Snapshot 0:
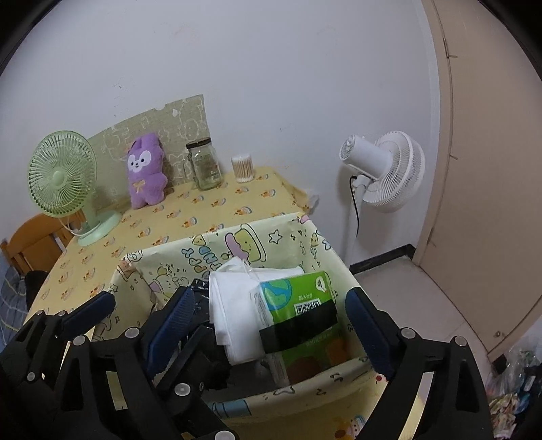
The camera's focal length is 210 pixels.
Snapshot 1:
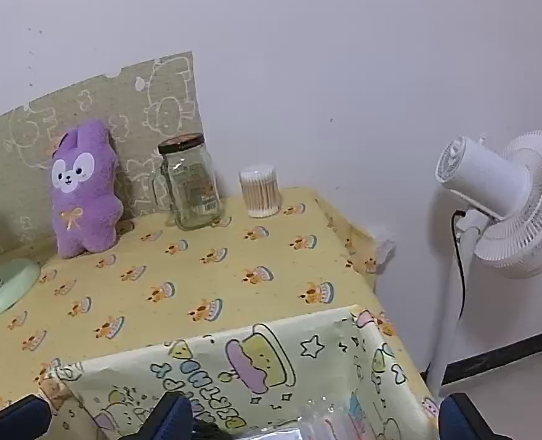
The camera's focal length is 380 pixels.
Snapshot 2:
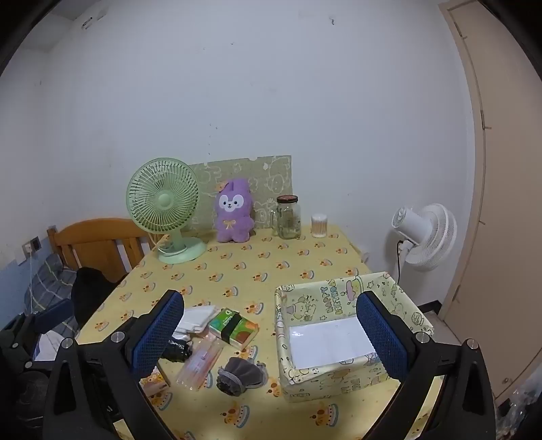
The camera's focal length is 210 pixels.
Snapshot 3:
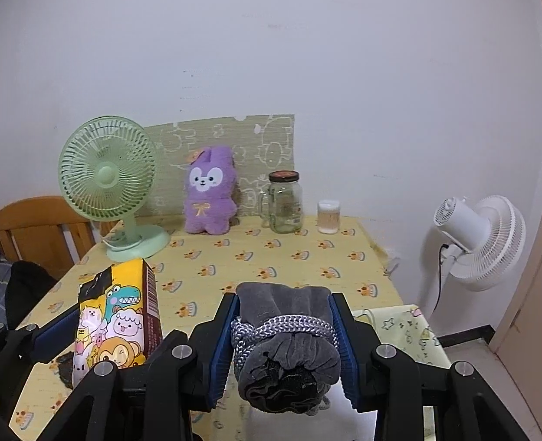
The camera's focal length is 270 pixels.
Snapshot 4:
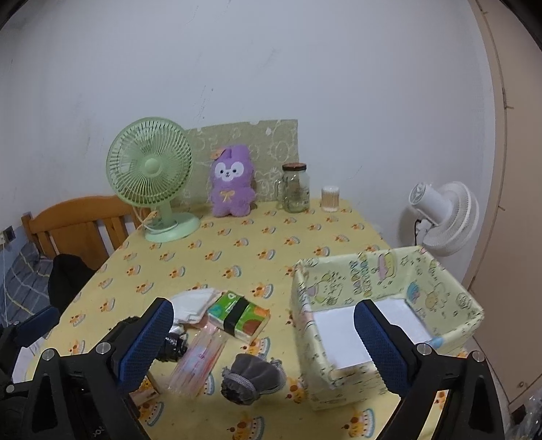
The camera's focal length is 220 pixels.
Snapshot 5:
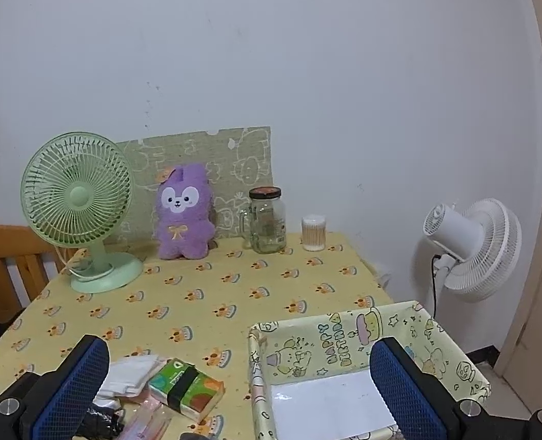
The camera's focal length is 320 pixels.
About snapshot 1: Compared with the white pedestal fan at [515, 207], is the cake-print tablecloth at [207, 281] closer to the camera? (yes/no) yes
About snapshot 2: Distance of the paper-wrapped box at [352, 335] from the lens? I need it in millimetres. Looks like 304 mm.
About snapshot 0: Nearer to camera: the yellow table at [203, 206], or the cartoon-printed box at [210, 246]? I'd say the cartoon-printed box.
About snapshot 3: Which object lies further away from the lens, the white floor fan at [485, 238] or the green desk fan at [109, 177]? The white floor fan is farther.
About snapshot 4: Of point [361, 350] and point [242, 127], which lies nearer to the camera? I'd say point [361, 350].
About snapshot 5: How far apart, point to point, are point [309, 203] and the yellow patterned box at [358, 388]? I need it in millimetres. About 558 mm.
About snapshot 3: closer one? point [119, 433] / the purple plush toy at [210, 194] Looks like point [119, 433].
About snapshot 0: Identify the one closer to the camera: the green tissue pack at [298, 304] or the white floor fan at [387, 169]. The green tissue pack is nearer the lens.
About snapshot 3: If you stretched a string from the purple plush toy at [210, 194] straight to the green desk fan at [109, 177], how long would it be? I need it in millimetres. My estimate is 252 mm.
